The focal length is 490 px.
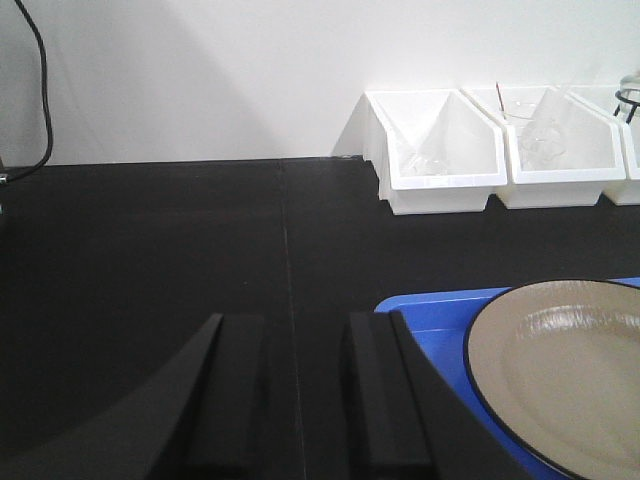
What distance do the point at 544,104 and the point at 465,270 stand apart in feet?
1.30

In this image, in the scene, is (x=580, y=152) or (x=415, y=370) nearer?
(x=415, y=370)

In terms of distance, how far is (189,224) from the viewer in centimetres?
67.0

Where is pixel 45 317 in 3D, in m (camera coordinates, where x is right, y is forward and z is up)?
(-0.270, 0.512, -0.101)

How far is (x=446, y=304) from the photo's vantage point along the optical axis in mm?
491

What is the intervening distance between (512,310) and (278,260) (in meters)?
0.27

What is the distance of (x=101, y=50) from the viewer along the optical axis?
0.74m

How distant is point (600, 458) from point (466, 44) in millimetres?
621

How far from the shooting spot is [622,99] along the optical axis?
720mm

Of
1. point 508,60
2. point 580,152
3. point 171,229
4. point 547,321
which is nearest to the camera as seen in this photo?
point 547,321

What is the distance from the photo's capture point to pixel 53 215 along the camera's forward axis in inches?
27.11

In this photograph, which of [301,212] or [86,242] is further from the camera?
[301,212]

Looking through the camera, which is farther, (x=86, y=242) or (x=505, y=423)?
(x=86, y=242)

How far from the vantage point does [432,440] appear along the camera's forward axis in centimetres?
7.3

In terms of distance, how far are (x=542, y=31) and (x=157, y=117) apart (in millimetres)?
626

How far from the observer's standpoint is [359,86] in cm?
80.7

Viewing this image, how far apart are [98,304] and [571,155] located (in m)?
0.68

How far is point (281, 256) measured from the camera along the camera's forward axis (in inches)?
23.91

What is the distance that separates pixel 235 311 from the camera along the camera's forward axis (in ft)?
1.71

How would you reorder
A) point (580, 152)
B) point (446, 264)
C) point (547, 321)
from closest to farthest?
point (547, 321) → point (446, 264) → point (580, 152)

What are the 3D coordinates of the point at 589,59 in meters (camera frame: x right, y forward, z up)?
(0.459, 0.814, 0.261)

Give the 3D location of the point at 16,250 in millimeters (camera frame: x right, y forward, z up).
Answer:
(-360, 615, -39)

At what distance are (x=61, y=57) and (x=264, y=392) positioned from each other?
787mm
